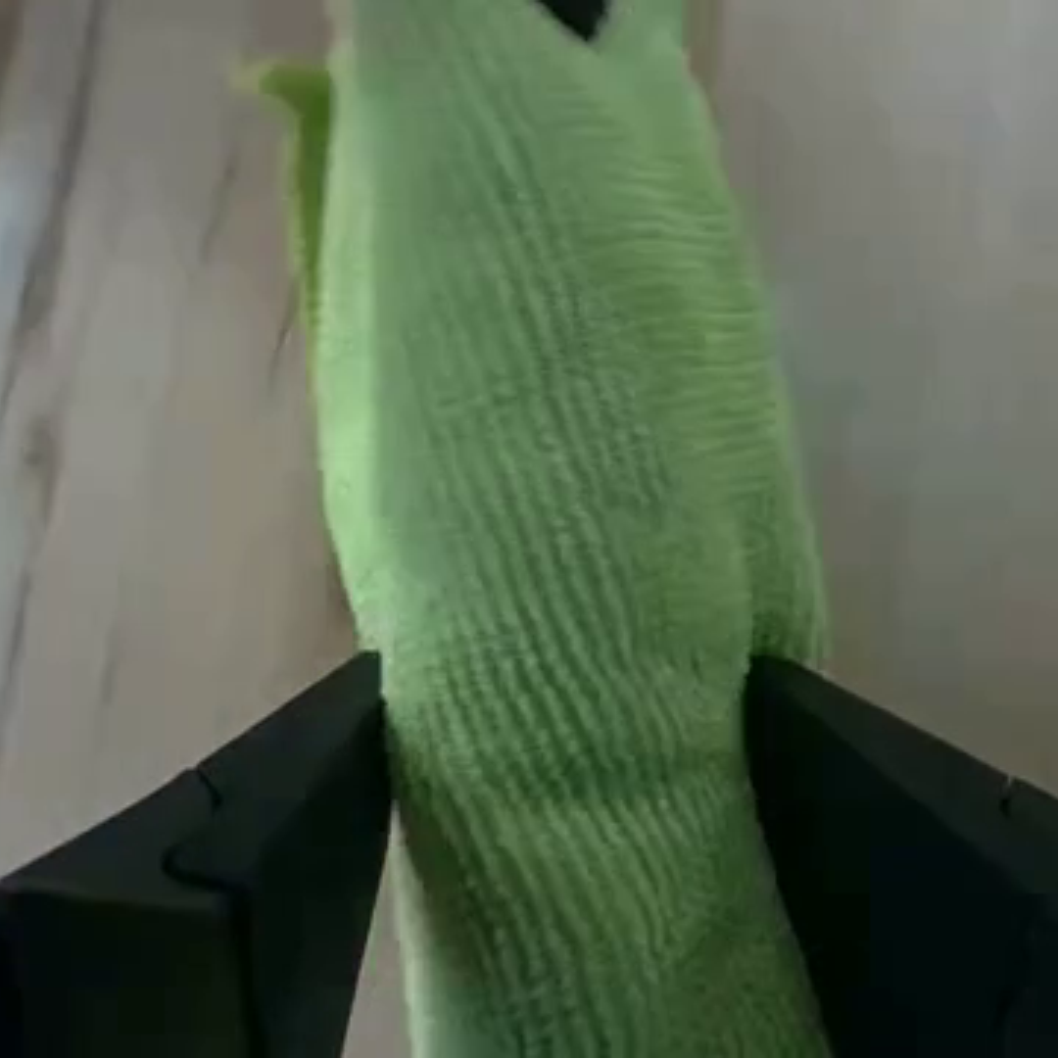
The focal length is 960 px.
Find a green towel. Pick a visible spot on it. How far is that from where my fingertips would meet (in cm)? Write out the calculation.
Where the fingertips would meet: at (589, 703), depth ≈ 11.0 cm
Green towel: at (568, 512), depth ≈ 9.1 cm
Forward = object depth − fingertip depth = 9.1 − 11.0 = -1.9 cm
Right of the fingertips ≈ -0.4 cm
Down from the fingertips ≈ -2.1 cm
Distance = √(forward² + right² + down²) = √((-1.9)² + (-0.4)² + (-2.1)²) = 2.9 cm
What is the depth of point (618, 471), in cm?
9.2
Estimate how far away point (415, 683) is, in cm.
9.1
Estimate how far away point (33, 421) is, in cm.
11.8
